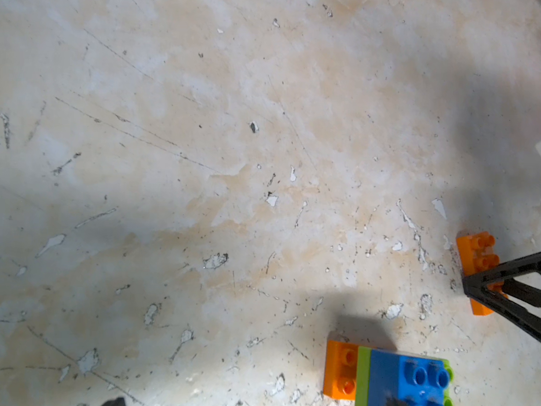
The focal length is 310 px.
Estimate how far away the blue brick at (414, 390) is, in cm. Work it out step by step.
Physical span ≈ 3.9 cm
Opposite edges: (369, 383), (447, 396)
Span in the image = √((447 - 369)² + (396 - 383)²) = 79 px
Distance from the camera = focal length × physical span / span in the image = 310 × 3.9 / 79 = 15.3 cm
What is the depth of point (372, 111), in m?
0.249
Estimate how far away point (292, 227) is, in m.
0.203
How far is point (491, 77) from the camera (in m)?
0.333
